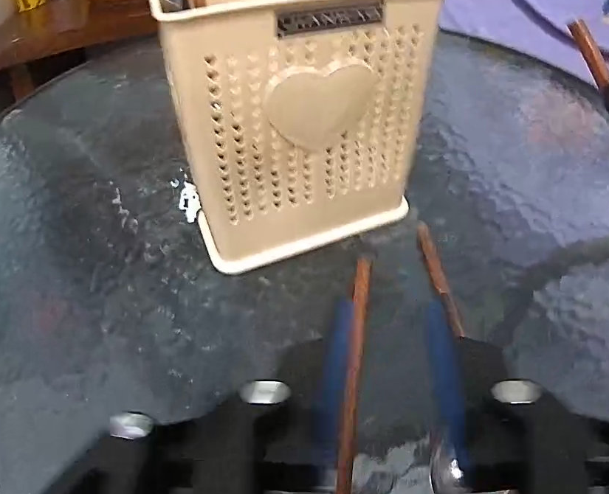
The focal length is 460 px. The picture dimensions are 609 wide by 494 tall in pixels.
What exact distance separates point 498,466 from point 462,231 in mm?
241

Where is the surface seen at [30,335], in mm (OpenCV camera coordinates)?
(-172, 59, 242)

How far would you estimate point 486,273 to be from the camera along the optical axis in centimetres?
26.5

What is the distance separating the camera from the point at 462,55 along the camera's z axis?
0.500 meters

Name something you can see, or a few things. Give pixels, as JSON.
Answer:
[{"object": "glass desk", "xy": [23, 283]}, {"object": "spoon", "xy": [452, 476]}]

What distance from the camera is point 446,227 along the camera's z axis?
29.4 cm

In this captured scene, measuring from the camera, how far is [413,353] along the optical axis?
0.230 metres

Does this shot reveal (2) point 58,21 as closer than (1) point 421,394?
No

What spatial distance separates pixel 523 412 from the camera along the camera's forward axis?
0.235ft

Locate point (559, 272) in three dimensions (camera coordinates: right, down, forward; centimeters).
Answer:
(16.3, 2.0, 26.0)

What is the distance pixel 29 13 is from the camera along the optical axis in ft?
2.554

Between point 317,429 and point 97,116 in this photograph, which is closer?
point 317,429

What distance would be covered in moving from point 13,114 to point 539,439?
1.867 ft

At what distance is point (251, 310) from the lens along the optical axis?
0.838ft

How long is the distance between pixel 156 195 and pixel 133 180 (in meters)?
0.032

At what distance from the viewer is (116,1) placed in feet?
2.312

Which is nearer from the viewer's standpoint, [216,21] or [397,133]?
[216,21]

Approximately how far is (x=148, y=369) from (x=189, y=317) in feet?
0.132
